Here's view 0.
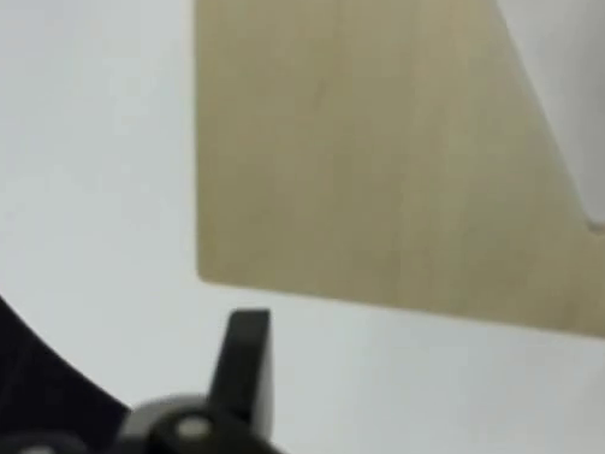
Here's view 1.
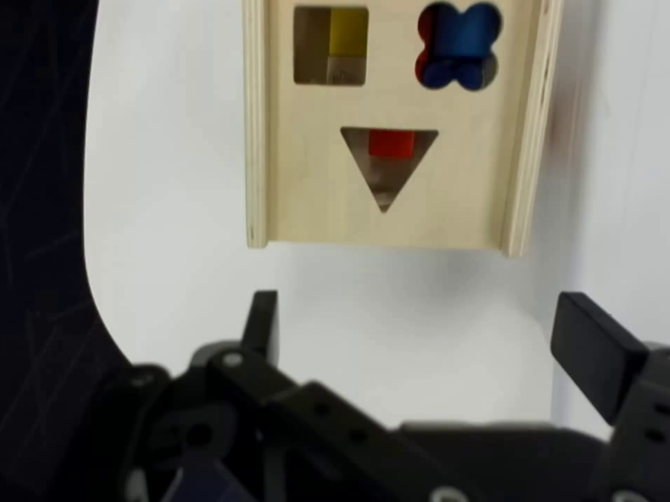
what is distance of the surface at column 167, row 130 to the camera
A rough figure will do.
~0.38 m
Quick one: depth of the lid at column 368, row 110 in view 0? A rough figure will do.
~0.13 m
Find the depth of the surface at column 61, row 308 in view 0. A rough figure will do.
~0.31 m
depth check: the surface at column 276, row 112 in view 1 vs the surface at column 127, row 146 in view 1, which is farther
The surface at column 127, row 146 in view 1
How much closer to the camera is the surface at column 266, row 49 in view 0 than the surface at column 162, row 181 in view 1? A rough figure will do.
0.27 m
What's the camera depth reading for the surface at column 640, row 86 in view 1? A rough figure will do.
~0.34 m
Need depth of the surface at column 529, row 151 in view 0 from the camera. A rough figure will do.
~0.12 m
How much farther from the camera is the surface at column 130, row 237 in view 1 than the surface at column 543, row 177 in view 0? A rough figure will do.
0.28 m
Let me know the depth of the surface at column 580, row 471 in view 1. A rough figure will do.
~0.09 m
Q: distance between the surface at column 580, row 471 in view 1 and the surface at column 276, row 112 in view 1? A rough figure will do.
~0.21 m
